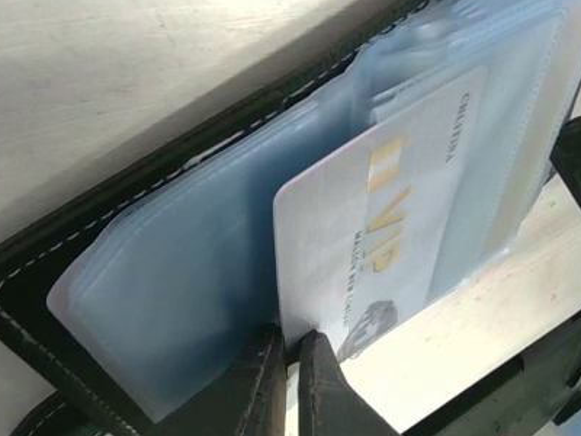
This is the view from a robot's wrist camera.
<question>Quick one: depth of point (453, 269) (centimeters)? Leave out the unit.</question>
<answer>18.2</answer>
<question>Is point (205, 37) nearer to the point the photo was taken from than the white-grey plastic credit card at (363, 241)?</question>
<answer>Yes.</answer>
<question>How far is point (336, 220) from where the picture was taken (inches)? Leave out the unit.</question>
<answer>4.8</answer>
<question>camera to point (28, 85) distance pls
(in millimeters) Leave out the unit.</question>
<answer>88</answer>
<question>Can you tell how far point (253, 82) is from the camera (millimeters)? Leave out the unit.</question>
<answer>112</answer>
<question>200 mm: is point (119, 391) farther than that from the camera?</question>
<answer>No.</answer>
